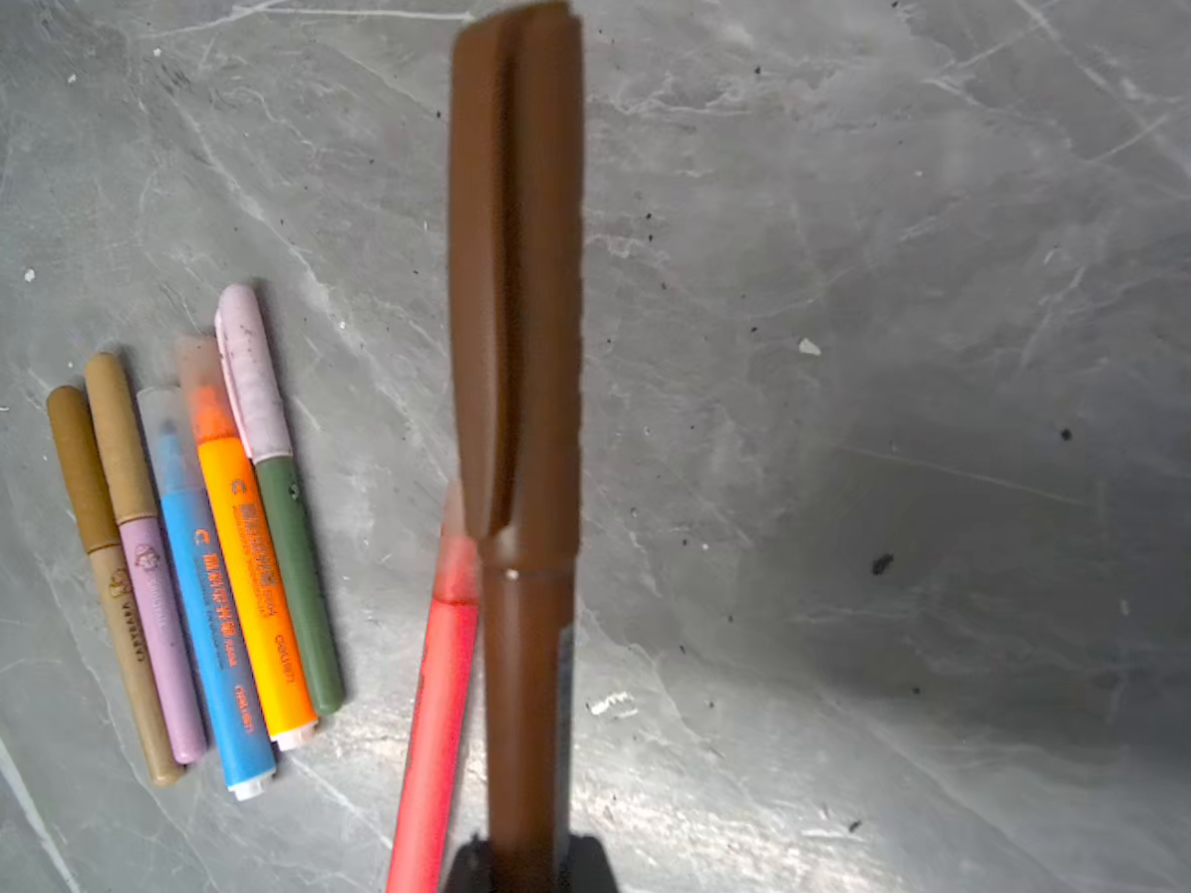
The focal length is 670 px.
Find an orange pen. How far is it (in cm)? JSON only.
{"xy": [196, 352], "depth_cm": 22.8}
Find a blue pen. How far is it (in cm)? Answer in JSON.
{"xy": [223, 664], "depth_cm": 21.9}
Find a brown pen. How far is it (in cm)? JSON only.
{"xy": [71, 423], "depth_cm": 24.2}
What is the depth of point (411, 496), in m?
0.221
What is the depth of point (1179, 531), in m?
0.170
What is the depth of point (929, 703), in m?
0.182
